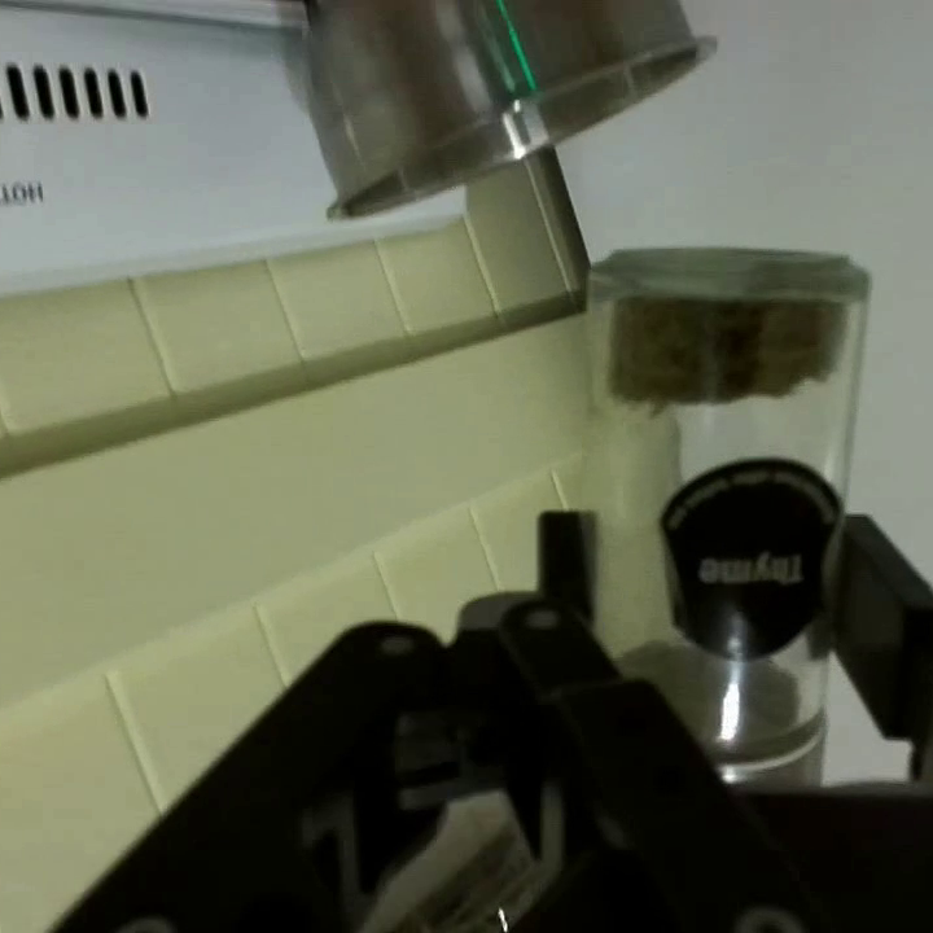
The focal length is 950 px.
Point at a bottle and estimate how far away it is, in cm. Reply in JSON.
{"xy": [723, 325], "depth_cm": 13.3}
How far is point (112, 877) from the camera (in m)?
0.083
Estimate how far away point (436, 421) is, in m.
0.589
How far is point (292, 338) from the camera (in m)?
0.553
